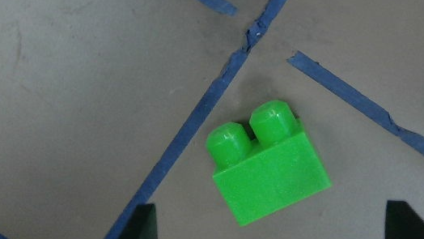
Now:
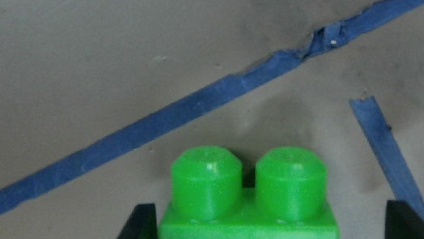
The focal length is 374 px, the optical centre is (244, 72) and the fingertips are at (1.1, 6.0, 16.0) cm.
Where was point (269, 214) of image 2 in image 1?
[266, 143]
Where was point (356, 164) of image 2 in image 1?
[309, 93]
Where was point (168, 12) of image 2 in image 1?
[163, 64]
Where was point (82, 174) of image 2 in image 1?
[165, 175]
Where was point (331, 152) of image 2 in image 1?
[291, 94]
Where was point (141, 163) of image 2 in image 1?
[193, 152]
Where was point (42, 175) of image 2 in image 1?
[144, 187]
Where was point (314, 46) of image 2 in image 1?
[249, 41]
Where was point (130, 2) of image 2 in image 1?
[142, 70]
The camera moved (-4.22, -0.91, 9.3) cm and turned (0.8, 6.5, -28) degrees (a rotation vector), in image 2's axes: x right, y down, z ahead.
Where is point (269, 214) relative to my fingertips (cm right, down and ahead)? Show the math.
In image 1: (266, 143)
Lens distortion: small
Corrected for the turn = (266, 143) rotated by (-0.8, -6.5, 28) degrees = (188, 140)
Disparity in x = 188 - 269 = -81 px
Pixels from centre = 188 - 244 = -56 px
Depth = (focal length × move right - pixels from centre × move ahead) / disparity = (374 × (-4.22) - (-56) × 9.3) / (-81) = (-1578.28 - (-520.8)) / (-81) = -1057.48 / (-81) = 13.1 cm
Right of the camera = (x - centre x) × depth / focal length = (269 - 244) × 13.1 / 374 = 0.9 cm
Down from the camera = (y - centre y) × depth / focal length = (214 - 72) × 13.1 / 374 = 5.0 cm
From the fingertips = (right, down, depth) - fingertips = (0.9, 5.0, 13.1) - (1.1, 6.0, 16.0) = (-0.2, -1.0, -2.9) cm
If I closed now, would that point be between the fingertips? maybe
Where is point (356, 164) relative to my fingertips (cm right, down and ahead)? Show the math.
In image 1: (309, 93)
Lens distortion: small
Corrected for the turn = (309, 93) rotated by (-0.8, -6.5, 28) degrees = (249, 115)
Disparity in x = 249 - 356 = -107 px
Pixels from centre = 249 - 244 = 5 px
Depth = (focal length × move right - pixels from centre × move ahead) / disparity = (374 × (-4.22) - 5 × 9.3) / (-107) = (-1578.28 - 46.5) / (-107) = -1624.78 / (-107) = 15.2 cm
Right of the camera = (x - centre x) × depth / focal length = (356 - 244) × 15.2 / 374 = 4.6 cm
Down from the camera = (y - centre y) × depth / focal length = (164 - 72) × 15.2 / 374 = 3.7 cm
From the fingertips = (right, down, depth) - fingertips = (4.6, 3.7, 15.2) - (1.1, 6.0, 16.0) = (3.5, -2.3, -0.8) cm
If I closed now, would that point be between the fingertips? no
